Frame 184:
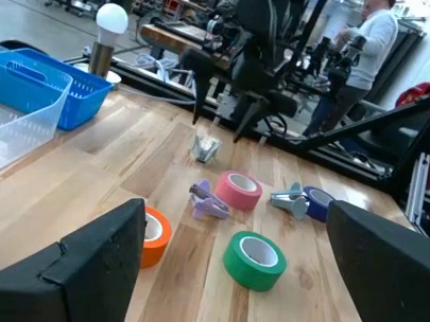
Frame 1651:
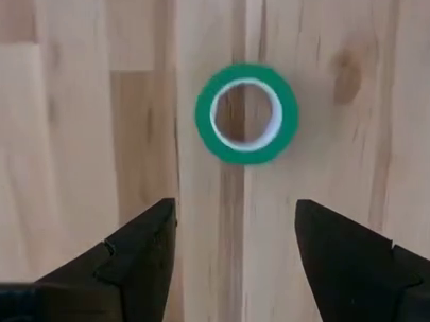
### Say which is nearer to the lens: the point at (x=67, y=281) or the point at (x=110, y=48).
the point at (x=67, y=281)

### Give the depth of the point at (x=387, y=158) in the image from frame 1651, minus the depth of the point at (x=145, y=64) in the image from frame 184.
-25.6 inches

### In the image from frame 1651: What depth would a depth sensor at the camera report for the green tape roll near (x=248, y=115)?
about 9.1 inches

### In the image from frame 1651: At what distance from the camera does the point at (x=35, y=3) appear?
about 8.4 inches

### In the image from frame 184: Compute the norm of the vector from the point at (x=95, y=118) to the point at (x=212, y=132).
about 9.4 inches

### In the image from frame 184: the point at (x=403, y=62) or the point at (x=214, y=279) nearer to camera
the point at (x=214, y=279)

